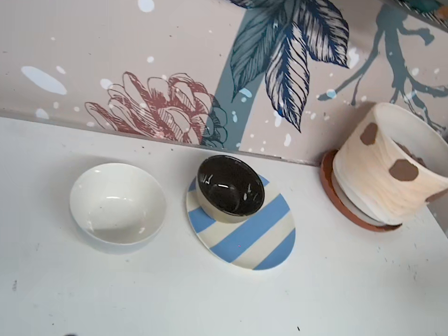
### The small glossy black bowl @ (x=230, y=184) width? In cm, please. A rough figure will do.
11 cm

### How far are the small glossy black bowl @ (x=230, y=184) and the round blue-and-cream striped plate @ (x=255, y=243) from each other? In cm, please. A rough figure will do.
10 cm

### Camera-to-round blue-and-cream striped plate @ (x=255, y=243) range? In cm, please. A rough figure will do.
52 cm

